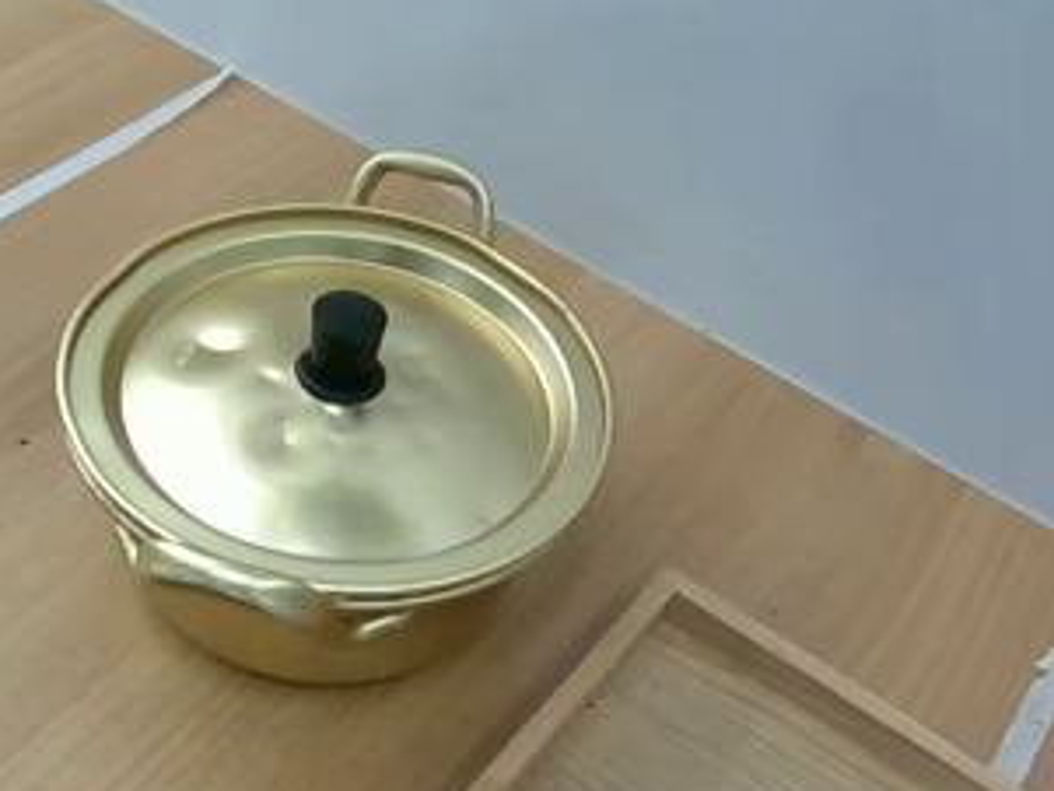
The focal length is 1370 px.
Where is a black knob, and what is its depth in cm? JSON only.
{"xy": [344, 372], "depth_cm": 40.7}
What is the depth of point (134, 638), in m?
0.438
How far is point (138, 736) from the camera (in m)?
0.416
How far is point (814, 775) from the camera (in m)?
0.434
